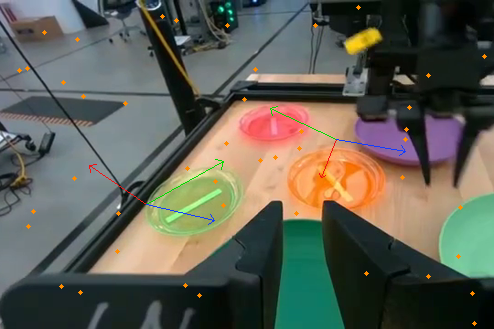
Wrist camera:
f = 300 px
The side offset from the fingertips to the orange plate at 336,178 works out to 9.2 cm to the right.
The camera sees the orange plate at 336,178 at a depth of 50.2 cm.
